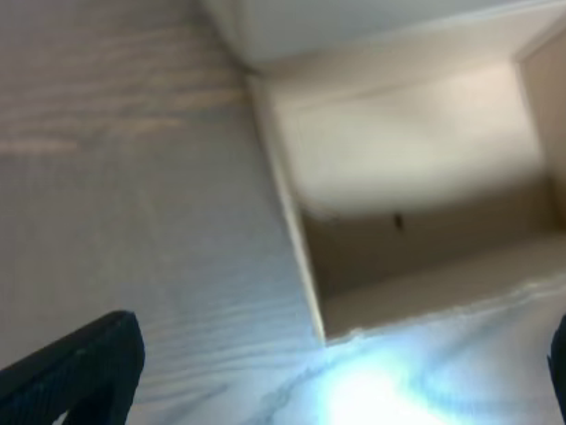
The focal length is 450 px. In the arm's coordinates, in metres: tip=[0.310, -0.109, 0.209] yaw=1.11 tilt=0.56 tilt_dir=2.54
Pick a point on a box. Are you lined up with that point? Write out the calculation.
Box: at (451, 107)
Going straight down, the gripper lands at: (311, 255)
Gap right in the picture: about 0.099 m
Gap up in the picture: about 0.108 m
Picture right, in the arm's axes = (cos(yaw), sin(yaw)) = (cos(1.11), sin(1.11)) = (0.445, 0.896)
Picture up, in the arm's axes = (-sin(yaw), cos(yaw)) = (-0.896, 0.445)
Move = gap right * picture right + gap up * picture up = 0.099 * (0.445, 0.896) + 0.108 * (-0.896, 0.445) = (-0.053, 0.137) m
New position = tip + move = (0.310, -0.109) + (-0.053, 0.137) = (0.257, 0.028) m
Length of the move = sqrt((-0.053)^2 + 0.137^2) = 0.147 m
Lined up (within 0.02 m)? 0.147 >= 0.02, so no
